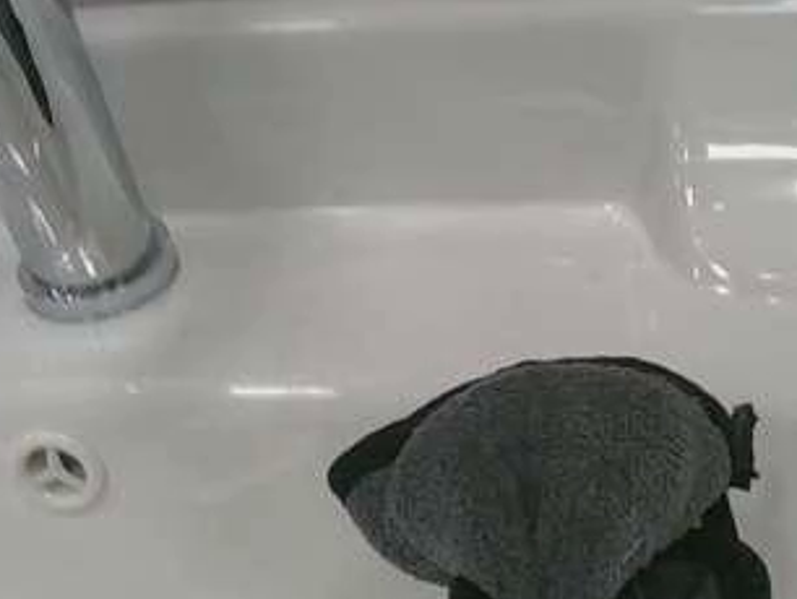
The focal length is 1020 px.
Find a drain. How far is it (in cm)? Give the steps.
Pixel: (63, 475)
Endpoints: (16, 472), (105, 472)
Span in pixels = 105 - 16 = 89 px
Real span ≈ 2.7 cm
Depth = focal length · real span / span in pixels = 1020 · 2.7 / 89 = 30.9 cm
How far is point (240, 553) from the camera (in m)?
0.310
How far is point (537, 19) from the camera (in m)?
0.314
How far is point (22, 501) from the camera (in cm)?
30.2
